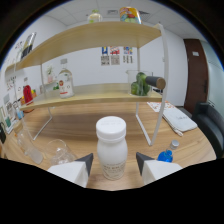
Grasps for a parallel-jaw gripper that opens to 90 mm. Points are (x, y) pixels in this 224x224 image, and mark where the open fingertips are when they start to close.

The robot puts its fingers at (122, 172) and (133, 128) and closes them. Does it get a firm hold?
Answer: No

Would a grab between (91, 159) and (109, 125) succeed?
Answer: Yes

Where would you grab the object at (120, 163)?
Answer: [[90, 142], [133, 141]]

